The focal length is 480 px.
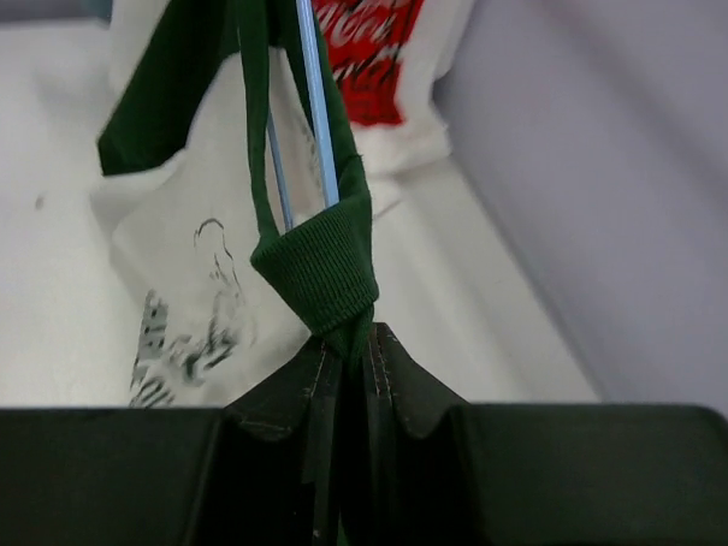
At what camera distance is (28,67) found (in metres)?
0.59

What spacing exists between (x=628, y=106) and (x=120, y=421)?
61.2 centimetres

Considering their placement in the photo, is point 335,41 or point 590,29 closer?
point 590,29

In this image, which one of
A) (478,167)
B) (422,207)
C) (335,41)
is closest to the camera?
(335,41)

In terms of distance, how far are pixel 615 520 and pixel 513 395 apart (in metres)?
0.62

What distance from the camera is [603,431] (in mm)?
33

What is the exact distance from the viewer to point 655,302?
0.56 metres

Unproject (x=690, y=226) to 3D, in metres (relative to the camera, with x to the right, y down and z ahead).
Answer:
(0.347, -0.049, 0.507)

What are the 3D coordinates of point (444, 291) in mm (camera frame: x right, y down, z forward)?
(108, 25, 641)

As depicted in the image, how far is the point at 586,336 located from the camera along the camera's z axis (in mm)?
665

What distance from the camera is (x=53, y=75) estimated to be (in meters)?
0.60

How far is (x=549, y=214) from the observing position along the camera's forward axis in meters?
0.66

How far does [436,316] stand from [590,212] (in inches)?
9.30

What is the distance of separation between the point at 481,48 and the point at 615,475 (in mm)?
740

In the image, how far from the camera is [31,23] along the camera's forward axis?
63.0cm

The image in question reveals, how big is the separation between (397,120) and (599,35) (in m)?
0.27

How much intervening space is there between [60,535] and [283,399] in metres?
0.06

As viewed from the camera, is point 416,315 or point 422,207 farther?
point 422,207

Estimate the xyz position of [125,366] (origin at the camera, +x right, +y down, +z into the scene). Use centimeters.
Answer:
(-24.5, 9.6, 48.1)

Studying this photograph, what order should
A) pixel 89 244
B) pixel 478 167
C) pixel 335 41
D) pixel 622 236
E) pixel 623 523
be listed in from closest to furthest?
pixel 623 523
pixel 89 244
pixel 622 236
pixel 335 41
pixel 478 167

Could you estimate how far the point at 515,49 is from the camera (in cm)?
62.7

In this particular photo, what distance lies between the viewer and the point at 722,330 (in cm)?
50.9

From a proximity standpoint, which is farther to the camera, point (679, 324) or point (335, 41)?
point (335, 41)
